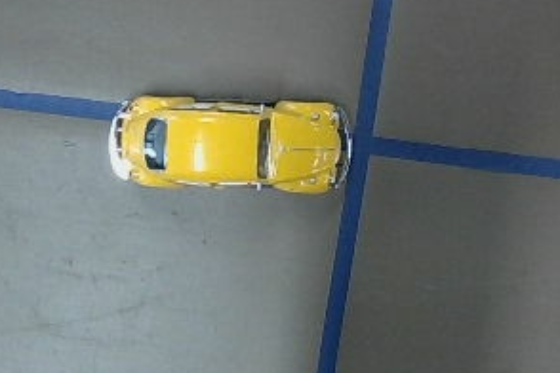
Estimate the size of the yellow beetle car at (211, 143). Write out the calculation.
Physical size ≈ 12.7 cm
Endpoints: (109, 139), (349, 149)
Size in pixels = √((349 - 109)² + (149 - 139)²) = 240 px
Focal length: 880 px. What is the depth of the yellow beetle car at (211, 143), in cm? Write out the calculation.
Depth = focal length · physical size / size in pixels = 880 · 12.7 / 240 = 46.6 cm
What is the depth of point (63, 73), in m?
0.474
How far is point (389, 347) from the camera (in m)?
0.497
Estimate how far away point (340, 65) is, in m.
0.469
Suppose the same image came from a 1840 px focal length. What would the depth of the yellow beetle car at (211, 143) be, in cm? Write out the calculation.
Depth = focal length · physical size / size in pixels = 1840 · 12.7 / 240 = 97.4 cm
